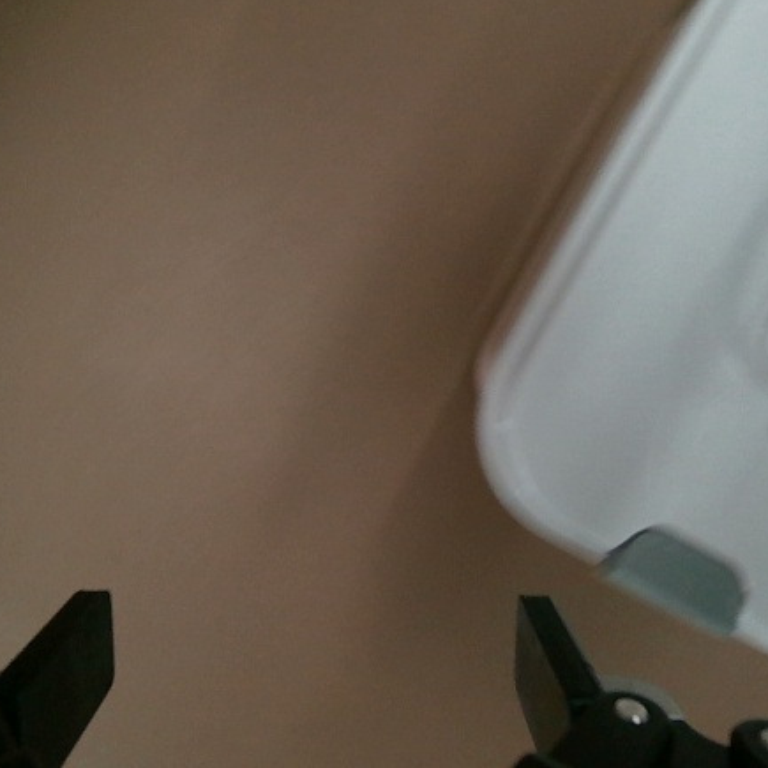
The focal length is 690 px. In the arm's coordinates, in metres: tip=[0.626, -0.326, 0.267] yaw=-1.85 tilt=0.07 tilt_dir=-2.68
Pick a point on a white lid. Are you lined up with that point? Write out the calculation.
White lid: pixel (650, 405)
Spot straight below the gripper: (324, 393)
Gap right in the image: about 0.141 m
Gap up in the image: about 0.019 m
Image right, in the arm's axes = (cos(yaw), sin(yaw)) = (cos(-1.85), sin(-1.85)) = (-0.276, -0.961)
Image up, in the arm's axes = (-sin(yaw), cos(yaw)) = (0.961, -0.276)
Move = gap right * image right + gap up * image up = 0.141 * (-0.276, -0.961) + 0.019 * (0.961, -0.276) = (-0.021, -0.141) m
Goal = tip + move = (0.626, -0.326) + (-0.021, -0.141) = (0.605, -0.467) m
Distance to move = sqrt((-0.021)^2 + (-0.141)^2) = 0.143 m
Lined up (within 0.02 m)? 0.143 >= 0.02, so no
